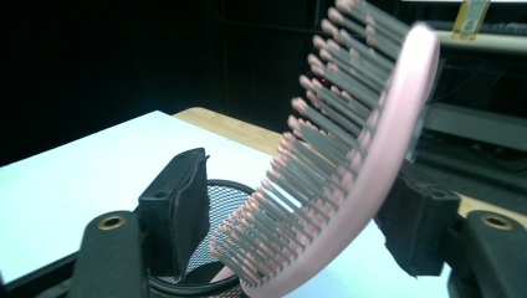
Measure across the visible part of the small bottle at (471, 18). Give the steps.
True size ~ 7.8 cm
Edges: (458, 14), (481, 22)
Size in pixels = sqrt((481 - 458)**2 + (22 - 14)**2) = 24 px
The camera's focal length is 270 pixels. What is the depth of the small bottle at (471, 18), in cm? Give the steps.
Depth = focal length * true size / size in pixels = 270 * 7.8 / 24 = 87.8 cm
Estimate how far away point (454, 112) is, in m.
1.40
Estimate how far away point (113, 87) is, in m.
1.13
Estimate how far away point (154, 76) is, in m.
1.26
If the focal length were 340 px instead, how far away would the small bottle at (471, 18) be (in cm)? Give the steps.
Depth = focal length * true size / size in pixels = 340 * 7.8 / 24 = 110.5 cm
